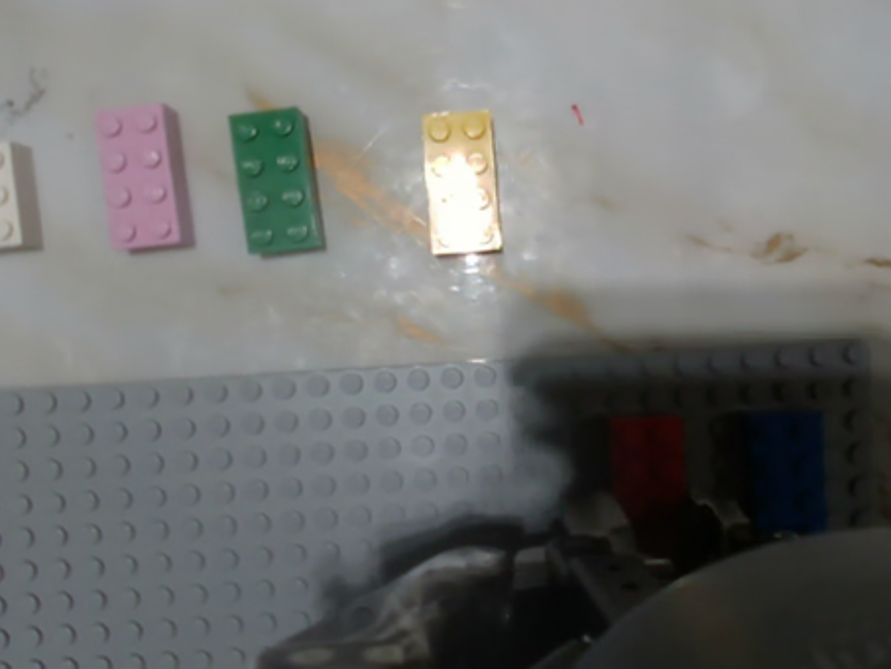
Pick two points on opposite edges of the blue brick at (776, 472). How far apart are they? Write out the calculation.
Real size ≈ 1.7 cm
Edges: (748, 474), (825, 470)
Size in pixels = √((825 - 748)² + (474 - 470)²) = 77 px
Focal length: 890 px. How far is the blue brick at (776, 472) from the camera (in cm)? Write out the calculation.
Distance = focal length × real size / size in pixels = 890 × 1.7 / 77 = 19.6 cm
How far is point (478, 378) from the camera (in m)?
0.213
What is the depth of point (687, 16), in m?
0.212
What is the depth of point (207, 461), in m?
0.213
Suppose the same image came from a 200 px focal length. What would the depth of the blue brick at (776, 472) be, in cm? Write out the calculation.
Distance = focal length × real size / size in pixels = 200 × 1.7 / 77 = 4.4 cm
